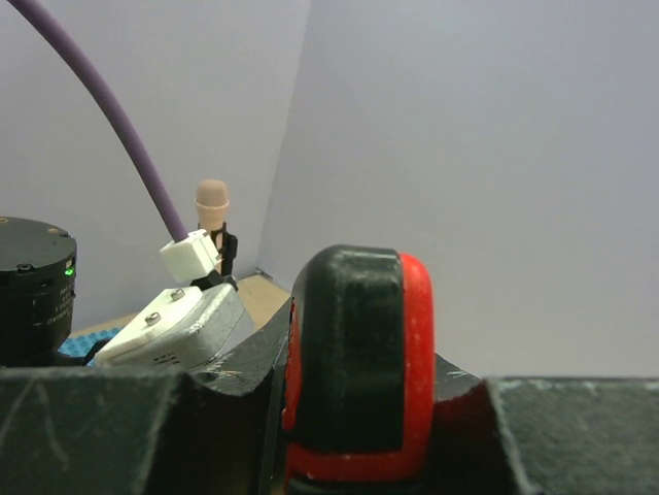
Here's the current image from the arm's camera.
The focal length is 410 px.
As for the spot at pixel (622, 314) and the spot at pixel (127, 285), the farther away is the spot at pixel (127, 285).
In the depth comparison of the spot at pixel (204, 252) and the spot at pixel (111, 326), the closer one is the spot at pixel (204, 252).
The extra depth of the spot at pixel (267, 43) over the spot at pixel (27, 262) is 0.60 m.
